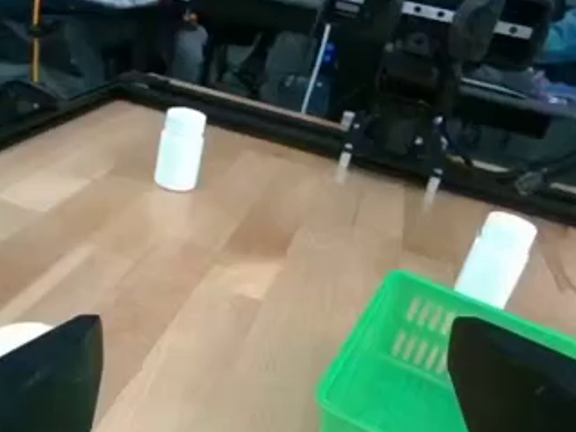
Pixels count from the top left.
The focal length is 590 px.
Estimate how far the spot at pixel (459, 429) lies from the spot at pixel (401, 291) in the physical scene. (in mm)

Looks like 85 mm.

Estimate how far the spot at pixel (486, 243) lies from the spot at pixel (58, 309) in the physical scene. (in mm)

Looks like 315 mm.

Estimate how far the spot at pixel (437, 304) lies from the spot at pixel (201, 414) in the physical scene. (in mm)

Looks like 164 mm.

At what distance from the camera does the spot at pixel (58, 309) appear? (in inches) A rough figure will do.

About 13 in from the camera.

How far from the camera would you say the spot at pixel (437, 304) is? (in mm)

Estimated at 374 mm.

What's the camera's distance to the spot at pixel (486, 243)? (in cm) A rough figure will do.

About 46 cm from the camera.

